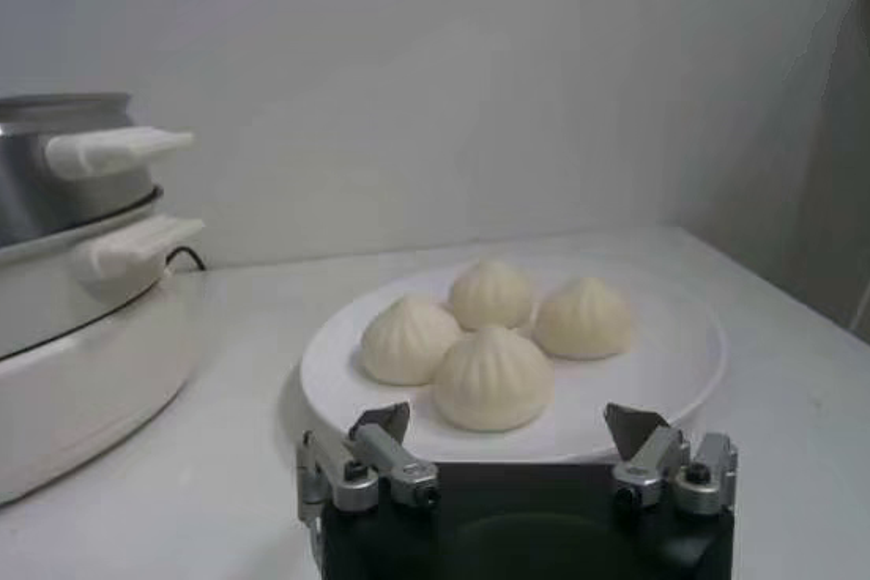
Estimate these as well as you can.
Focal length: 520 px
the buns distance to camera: 31.3 cm
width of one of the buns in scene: 7.2 cm
